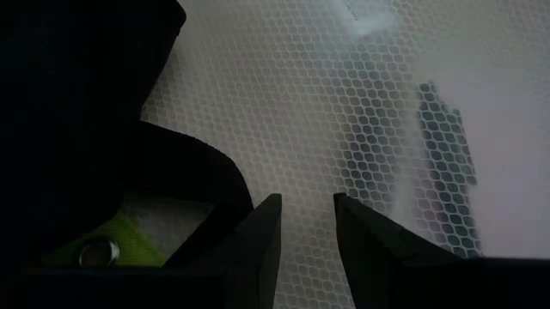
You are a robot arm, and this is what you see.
Is the point at (x=445, y=190) less than 10 inches from the camera? (Y/N) Answer: Y
How far away does the point at (x=268, y=192) sit from the point where this was shot in inches? Reply in plain English. Answer: Maybe 4.8 inches.
Give the depth of the point at (x=379, y=124) relative to the camera. Give it in inches. Reply in plain English. Answer: 5.5 inches.
How much distance separates the camera from the point at (x=269, y=176) in inches? Reply in plain English. Answer: I'd say 4.9 inches.
How much farther off is the point at (x=385, y=133) than the point at (x=149, y=238) in inches? Reply in plain English. Answer: 1.1 inches, approximately.
How far is the point at (x=460, y=204) from where the picture was taken in inches? Reply in plain English. Answer: The point at (x=460, y=204) sits about 5.2 inches away.
How far is the point at (x=149, y=238) to the point at (x=460, y=204) in inches? Reply in plain English. Answer: They're about 5.6 inches apart.
